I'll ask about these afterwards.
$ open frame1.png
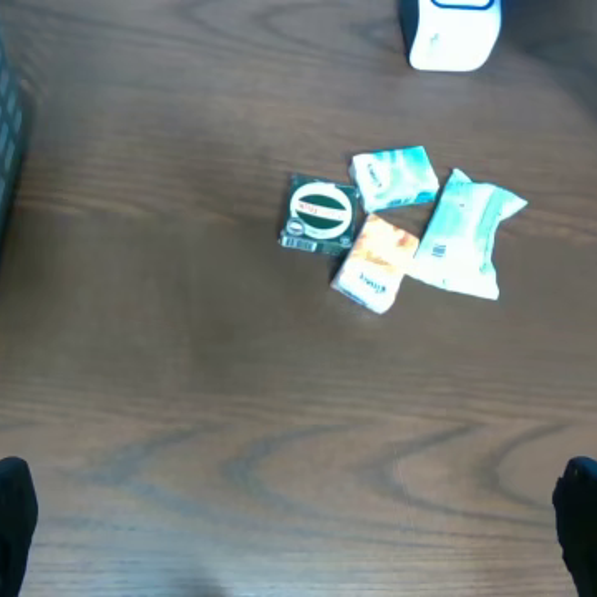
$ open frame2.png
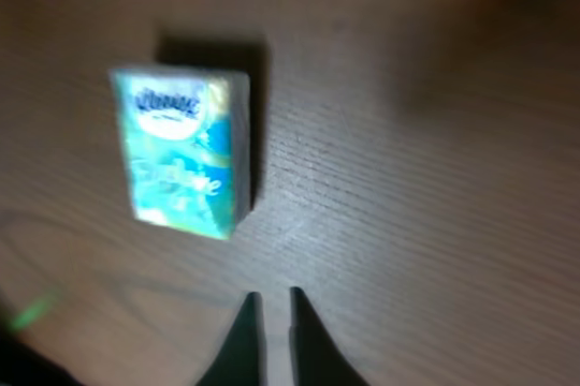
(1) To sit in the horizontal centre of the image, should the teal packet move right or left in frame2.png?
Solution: Right
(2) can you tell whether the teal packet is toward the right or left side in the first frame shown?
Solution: Right
